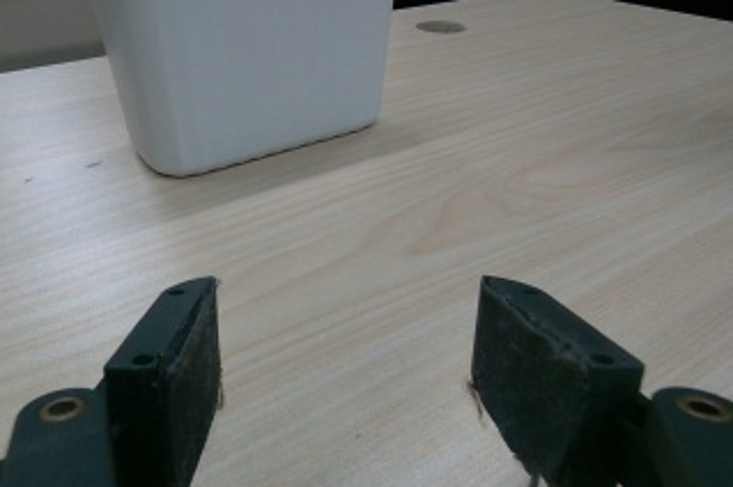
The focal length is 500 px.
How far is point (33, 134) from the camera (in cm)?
30.0
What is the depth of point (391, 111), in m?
0.33
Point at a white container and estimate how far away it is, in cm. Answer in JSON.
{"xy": [249, 74], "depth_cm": 23.6}
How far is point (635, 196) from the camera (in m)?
0.24
